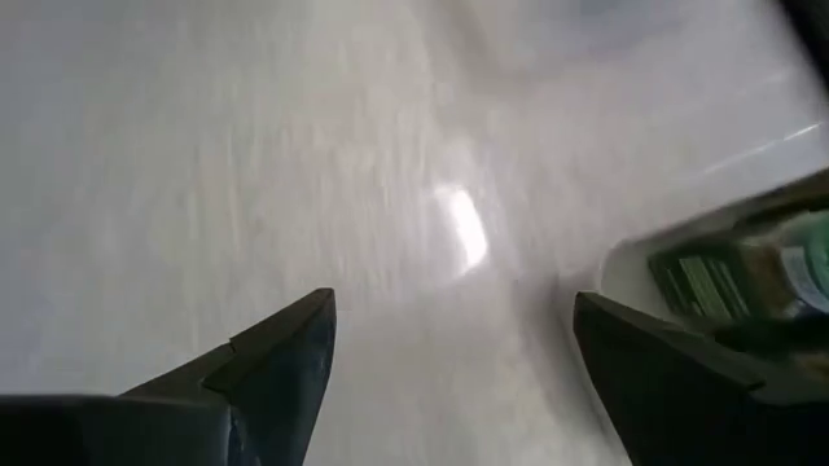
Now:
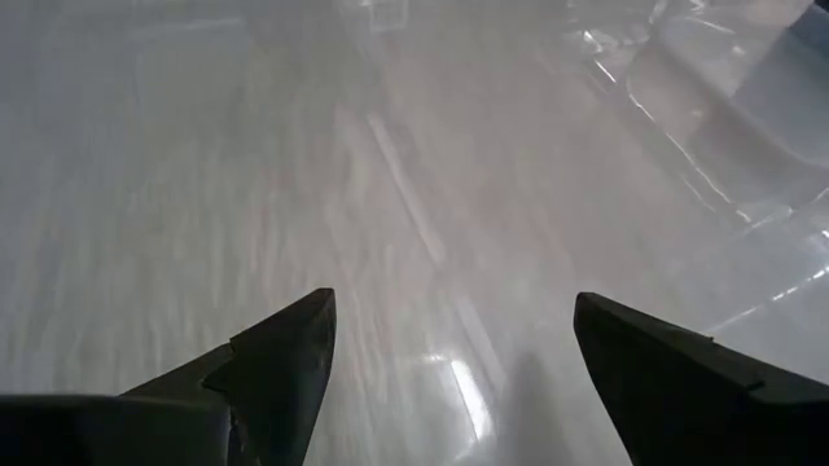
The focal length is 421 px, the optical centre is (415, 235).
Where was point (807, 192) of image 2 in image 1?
[488, 81]
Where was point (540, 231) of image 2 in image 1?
[311, 112]
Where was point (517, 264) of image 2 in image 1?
[293, 132]
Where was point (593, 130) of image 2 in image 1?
[365, 40]
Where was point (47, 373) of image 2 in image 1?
[81, 186]
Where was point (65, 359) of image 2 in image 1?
[87, 180]
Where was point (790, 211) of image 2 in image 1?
[468, 95]
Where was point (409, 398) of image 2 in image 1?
[231, 195]
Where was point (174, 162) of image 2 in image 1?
[115, 76]
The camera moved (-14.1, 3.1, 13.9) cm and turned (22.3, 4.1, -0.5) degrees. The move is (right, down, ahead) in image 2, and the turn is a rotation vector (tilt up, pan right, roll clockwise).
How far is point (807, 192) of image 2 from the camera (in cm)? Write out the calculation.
Match in image 1: (488, 81)
Lens distortion: small
Without the rotation = (488, 81) rotated by (-22.3, -4.1, 0.5) degrees = (454, 252)
Disparity in x = 454 − 807 = -353 px
Pixels from centre = 454 − 415 = 39 px
Depth = (focal length × move right − pixels from centre × move ahead) / disparity = (421 × (-14.1) − 39 × 13.9) / (-353) = (-5936.1 − 542.1) / (-353) = -6478.2 / (-353) = 18.4 cm
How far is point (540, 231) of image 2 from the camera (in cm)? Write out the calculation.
Match in image 1: (311, 112)
Lens distortion: small
Without the rotation = (311, 112) rotated by (-22.3, -4.1, 0.5) degrees = (283, 278)
Disparity in x = 283 − 540 = -257 px
Pixels from centre = 283 − 415 = -132 px
Depth = (focal length × move right − pixels from centre × move ahead) / disparity = (421 × (-14.1) − (-132) × 13.9) / (-257) = (-5936.1 − (-1834.8)) / (-257) = -4101.3 / (-257) = 16.0 cm
